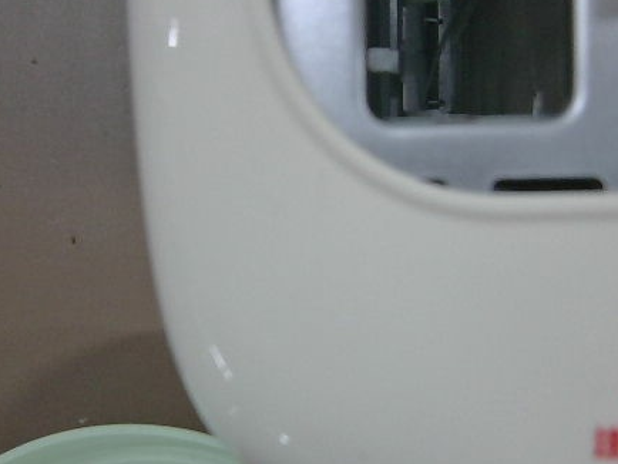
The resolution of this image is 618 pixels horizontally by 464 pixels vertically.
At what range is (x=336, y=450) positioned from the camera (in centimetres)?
8.0

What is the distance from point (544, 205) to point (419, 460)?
34 millimetres

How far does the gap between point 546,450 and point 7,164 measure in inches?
8.79

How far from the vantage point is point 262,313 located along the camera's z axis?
3.16 inches

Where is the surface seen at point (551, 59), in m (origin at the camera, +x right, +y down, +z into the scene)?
(0.032, -0.023, 0.089)

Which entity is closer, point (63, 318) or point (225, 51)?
point (225, 51)

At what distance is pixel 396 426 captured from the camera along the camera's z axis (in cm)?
7.9

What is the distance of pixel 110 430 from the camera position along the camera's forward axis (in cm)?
21.5

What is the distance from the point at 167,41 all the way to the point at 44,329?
0.189 m

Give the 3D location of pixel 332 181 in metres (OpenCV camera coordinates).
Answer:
(0.003, -0.006, 0.079)

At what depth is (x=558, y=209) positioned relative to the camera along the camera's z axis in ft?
0.257

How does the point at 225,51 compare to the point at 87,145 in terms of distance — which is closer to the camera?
the point at 225,51

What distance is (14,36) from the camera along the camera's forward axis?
24.4cm

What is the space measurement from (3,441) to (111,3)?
0.168 meters

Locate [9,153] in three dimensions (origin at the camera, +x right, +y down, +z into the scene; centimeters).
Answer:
(-11.1, -2.9, 24.4)

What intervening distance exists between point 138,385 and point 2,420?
5.4cm

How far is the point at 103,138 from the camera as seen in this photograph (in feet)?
0.796

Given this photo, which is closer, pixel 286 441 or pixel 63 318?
pixel 286 441

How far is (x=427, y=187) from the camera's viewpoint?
0.260ft

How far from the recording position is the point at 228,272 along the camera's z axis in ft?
0.266
